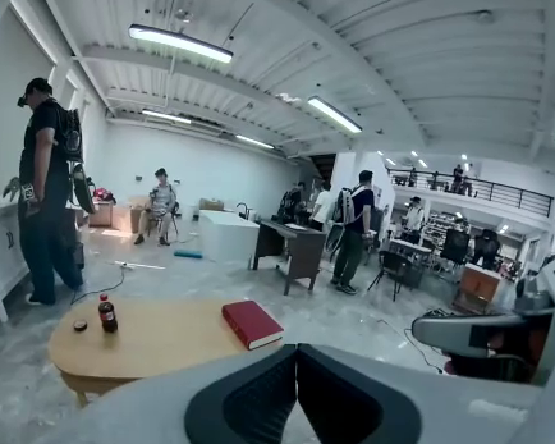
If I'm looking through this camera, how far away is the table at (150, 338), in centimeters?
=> approx. 62.1 cm
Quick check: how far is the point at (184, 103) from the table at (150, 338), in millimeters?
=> approx. 5152 mm
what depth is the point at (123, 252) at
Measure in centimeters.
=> approx. 246.2 cm
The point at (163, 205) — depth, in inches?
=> approx. 127.7 in
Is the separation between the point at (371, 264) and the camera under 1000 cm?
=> yes
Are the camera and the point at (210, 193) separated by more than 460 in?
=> no
